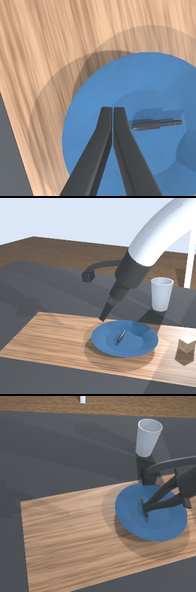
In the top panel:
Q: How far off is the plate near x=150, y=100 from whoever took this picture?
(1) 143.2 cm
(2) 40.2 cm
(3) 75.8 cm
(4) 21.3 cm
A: 4
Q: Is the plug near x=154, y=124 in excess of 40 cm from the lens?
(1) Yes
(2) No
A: 2
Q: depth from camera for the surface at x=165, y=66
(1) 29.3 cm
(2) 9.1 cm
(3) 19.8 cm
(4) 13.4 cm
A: 3
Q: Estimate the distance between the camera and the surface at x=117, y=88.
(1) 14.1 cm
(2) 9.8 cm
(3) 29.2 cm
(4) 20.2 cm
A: 4
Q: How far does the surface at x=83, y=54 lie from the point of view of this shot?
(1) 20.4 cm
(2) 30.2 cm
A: 1
